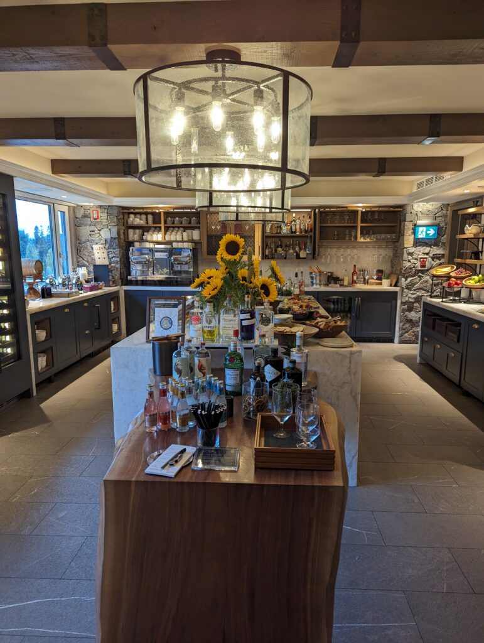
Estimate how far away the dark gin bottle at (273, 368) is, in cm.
213.5
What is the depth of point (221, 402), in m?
2.002
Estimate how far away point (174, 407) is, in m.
1.915
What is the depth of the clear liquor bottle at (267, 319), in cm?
285.7
